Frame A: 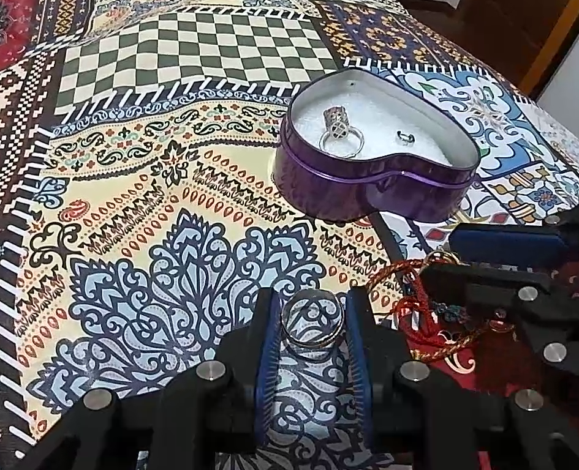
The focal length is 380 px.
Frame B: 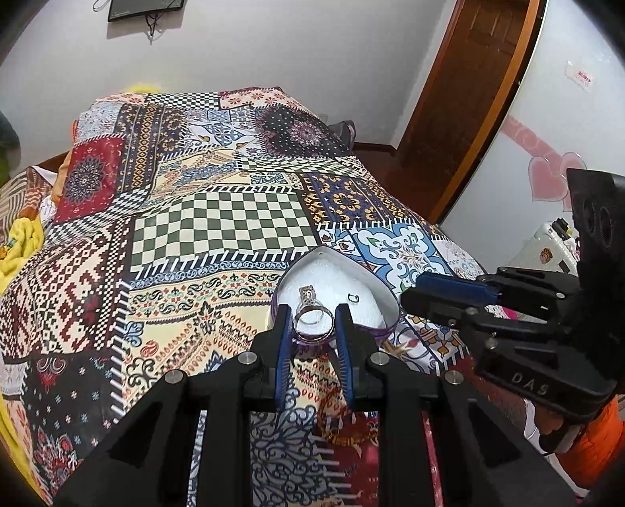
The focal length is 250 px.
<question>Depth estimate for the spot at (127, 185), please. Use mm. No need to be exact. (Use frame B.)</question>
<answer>Roughly 377 mm.</answer>
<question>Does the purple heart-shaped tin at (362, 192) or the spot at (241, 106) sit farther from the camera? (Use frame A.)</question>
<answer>The spot at (241, 106) sits farther back.</answer>
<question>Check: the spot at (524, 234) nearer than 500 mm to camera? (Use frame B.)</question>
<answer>Nope.</answer>
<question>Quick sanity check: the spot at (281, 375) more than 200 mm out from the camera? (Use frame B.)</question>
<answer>Nope.</answer>
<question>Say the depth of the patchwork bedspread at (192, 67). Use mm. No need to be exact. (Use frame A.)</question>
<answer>Roughly 225 mm.</answer>
